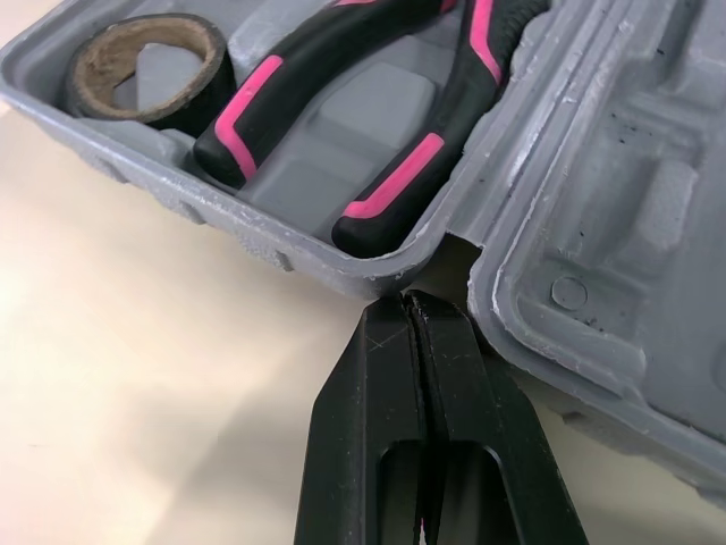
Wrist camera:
From the tape roll at <141, 57> to the pliers at <413, 191> it is 9.1 cm.
From where the picture was taken, the tape roll at <141, 57> is about 12.5 cm away.
Taking depth into account, point <49, 80> and point <102, 451> are 9.5 cm apart.
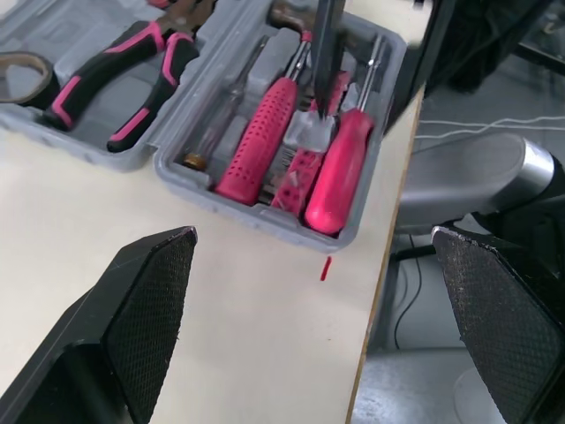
From point <548, 394> to the pink-handled hammer at <257, 142> it is 18.2 cm.
From where the picture was taken, the pink-handled hammer at <257, 142> is about 21.4 cm away.
Taking depth into account, point <290, 300> and point <531, 270> are 13.6 cm apart.
